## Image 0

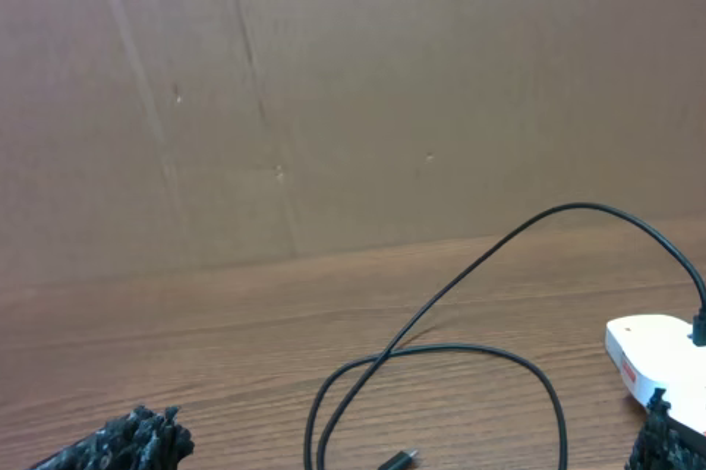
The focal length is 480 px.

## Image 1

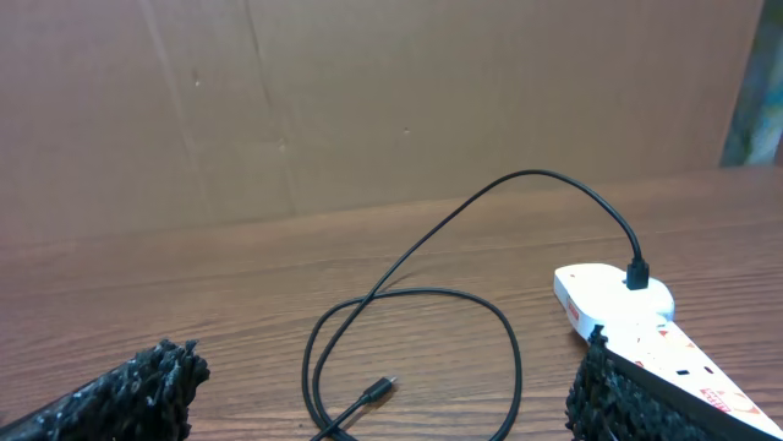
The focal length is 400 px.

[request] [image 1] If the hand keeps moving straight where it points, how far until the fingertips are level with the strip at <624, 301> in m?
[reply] 0.168
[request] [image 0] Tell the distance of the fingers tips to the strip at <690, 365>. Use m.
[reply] 0.260
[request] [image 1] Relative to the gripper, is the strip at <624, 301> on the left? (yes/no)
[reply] no
